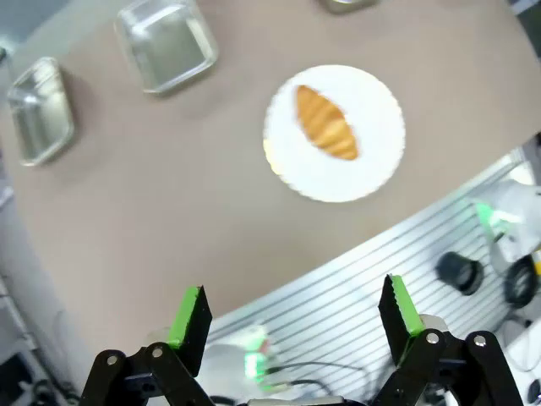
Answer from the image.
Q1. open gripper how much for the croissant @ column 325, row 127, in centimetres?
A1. 6.4 cm

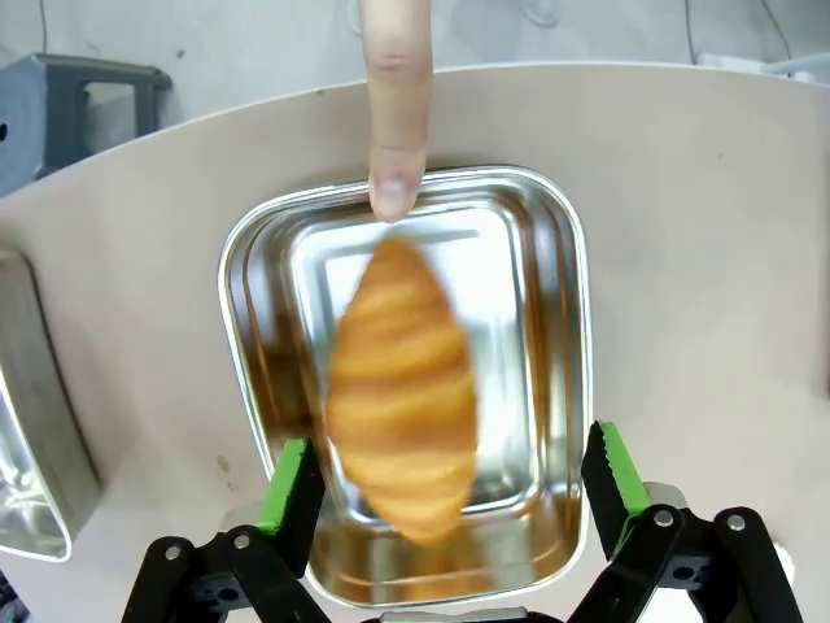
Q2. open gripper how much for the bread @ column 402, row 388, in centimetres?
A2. 5.8 cm

